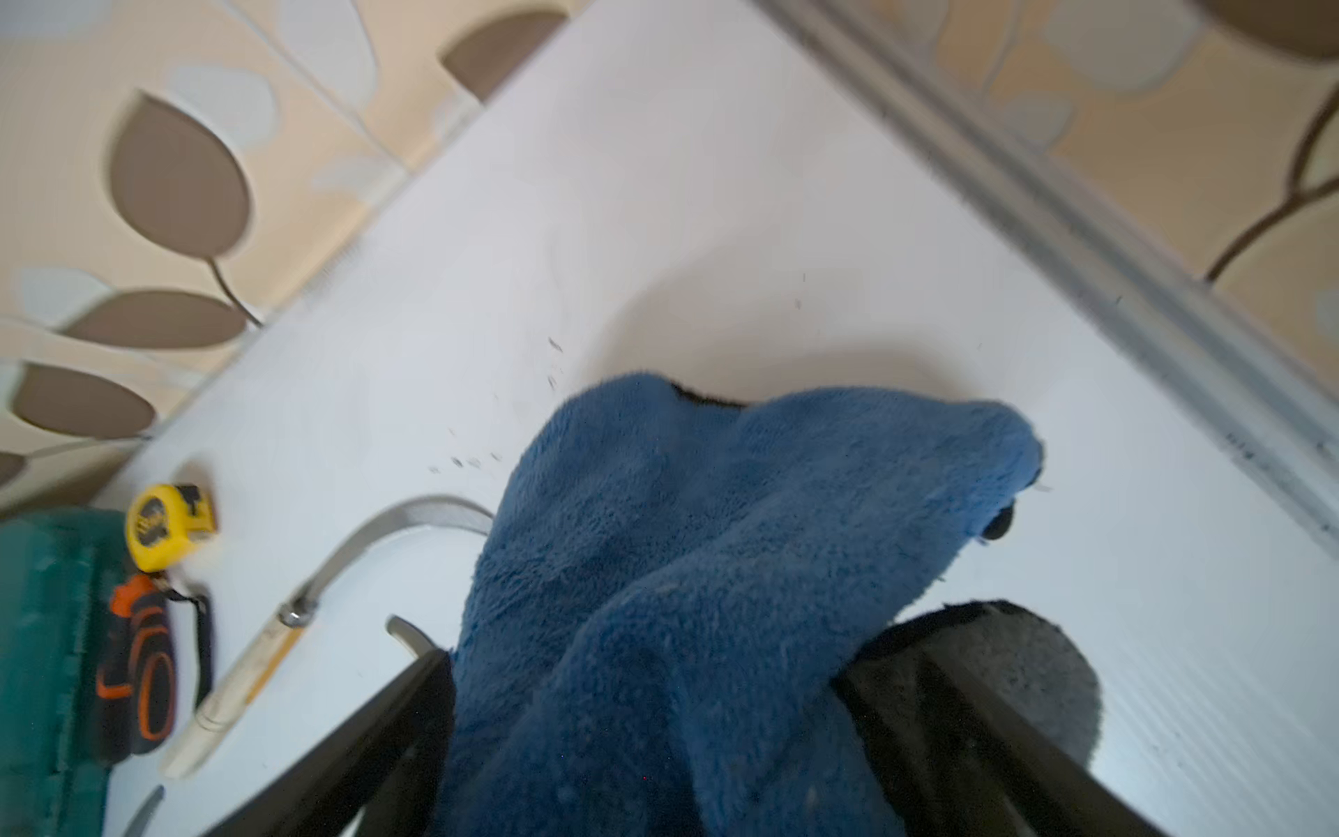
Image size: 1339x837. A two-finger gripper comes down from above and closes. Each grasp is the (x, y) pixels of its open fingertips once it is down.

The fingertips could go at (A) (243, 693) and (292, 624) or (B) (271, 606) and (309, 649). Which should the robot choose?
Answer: B

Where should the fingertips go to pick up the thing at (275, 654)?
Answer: [[257, 619], [278, 701]]

